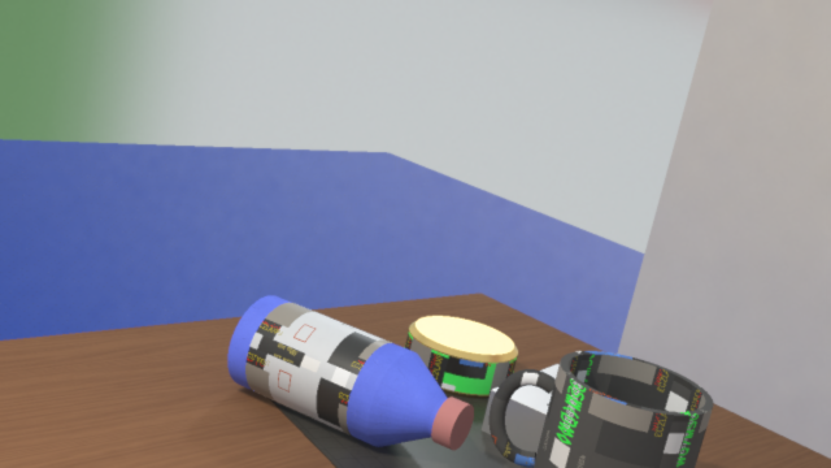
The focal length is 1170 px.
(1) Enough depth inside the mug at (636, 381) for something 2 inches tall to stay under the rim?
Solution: yes
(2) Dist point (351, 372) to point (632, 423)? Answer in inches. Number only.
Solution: 7
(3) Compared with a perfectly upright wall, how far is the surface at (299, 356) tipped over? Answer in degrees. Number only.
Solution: 25
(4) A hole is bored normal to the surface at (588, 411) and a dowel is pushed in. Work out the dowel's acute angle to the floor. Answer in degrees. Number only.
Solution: 0
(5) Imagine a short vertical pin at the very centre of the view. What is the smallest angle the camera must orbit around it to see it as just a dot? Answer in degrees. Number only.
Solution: 76
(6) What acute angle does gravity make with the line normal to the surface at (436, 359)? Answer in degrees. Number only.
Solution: 90
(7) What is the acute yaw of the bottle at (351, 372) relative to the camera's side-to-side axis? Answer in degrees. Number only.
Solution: 30
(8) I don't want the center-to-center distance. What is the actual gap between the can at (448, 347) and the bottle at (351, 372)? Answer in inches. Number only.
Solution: 3
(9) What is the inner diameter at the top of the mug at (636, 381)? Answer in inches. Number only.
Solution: 3
